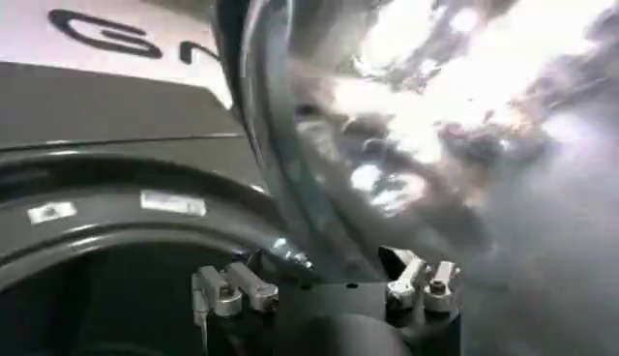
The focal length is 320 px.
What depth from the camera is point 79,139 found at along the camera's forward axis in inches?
13.26

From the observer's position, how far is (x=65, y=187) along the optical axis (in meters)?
0.310

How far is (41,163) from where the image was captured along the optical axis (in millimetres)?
294
